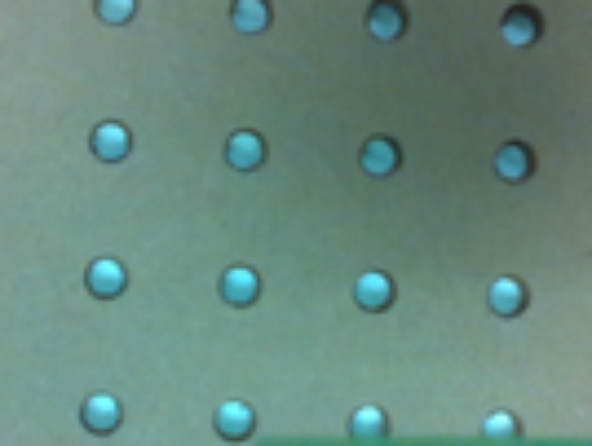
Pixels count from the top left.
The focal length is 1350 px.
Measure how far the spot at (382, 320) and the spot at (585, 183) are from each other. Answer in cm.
~4.7 cm

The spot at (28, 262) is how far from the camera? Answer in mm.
~250 mm

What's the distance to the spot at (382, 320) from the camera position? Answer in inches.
~10.1 in

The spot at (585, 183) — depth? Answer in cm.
~26.2 cm

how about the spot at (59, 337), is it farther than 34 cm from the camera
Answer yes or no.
No

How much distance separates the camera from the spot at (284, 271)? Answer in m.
~0.255 m

